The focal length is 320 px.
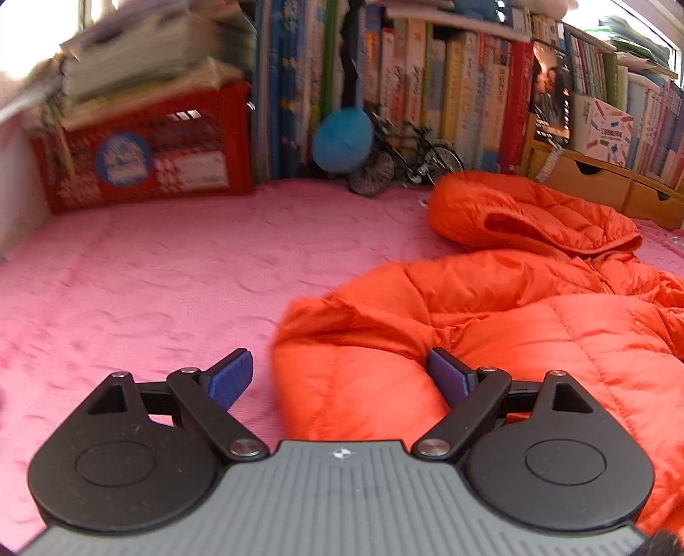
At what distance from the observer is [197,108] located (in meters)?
0.303

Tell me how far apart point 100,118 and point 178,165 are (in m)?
0.125

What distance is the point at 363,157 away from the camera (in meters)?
0.344

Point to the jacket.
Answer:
(534,342)

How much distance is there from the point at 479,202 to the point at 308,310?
15.7cm

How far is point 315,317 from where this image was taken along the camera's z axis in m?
0.145

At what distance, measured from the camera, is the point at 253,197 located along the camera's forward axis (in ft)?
1.166

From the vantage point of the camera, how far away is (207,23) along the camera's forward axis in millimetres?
239

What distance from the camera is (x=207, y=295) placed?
0.217 metres

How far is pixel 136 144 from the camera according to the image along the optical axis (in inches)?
12.65

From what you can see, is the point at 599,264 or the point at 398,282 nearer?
the point at 398,282

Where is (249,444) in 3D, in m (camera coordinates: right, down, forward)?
(-0.020, 0.037, 0.061)

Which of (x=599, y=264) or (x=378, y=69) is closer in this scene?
(x=599, y=264)

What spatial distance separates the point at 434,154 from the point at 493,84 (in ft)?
0.454

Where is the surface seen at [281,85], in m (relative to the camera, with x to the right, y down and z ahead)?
(-0.068, -0.219, 0.317)

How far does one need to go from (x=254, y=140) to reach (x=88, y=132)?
0.795 ft

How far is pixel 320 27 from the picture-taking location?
0.923 ft
